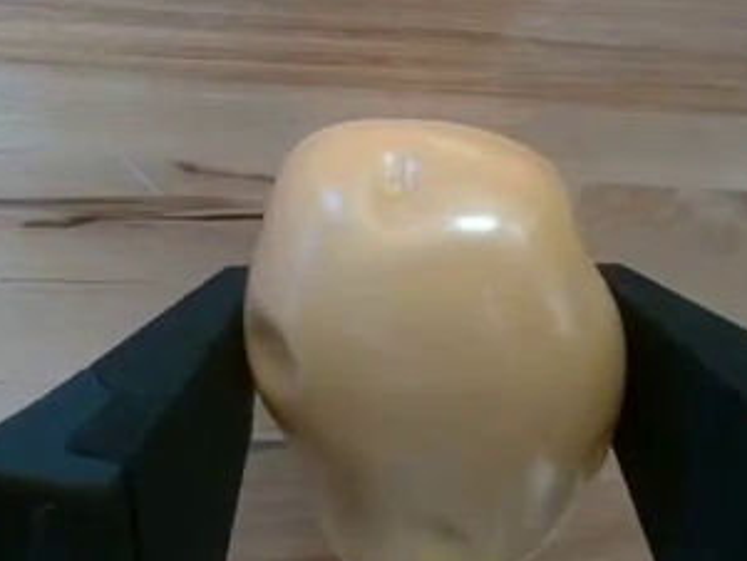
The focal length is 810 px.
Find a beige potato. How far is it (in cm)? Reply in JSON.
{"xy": [433, 331], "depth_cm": 8.2}
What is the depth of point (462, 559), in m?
0.091
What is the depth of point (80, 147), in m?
0.112
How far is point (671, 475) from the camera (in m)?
0.083
